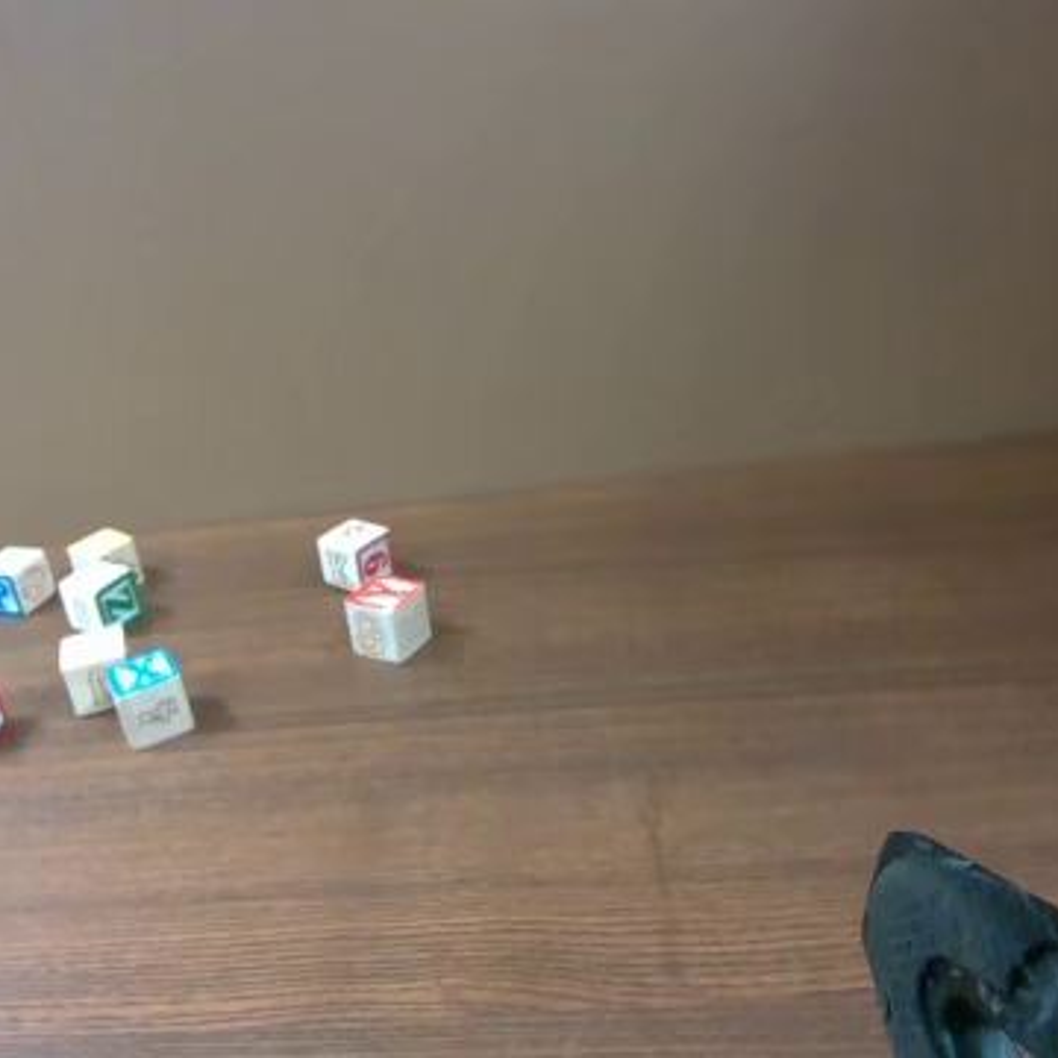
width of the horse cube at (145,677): 3.0cm
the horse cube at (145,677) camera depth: 42.6cm
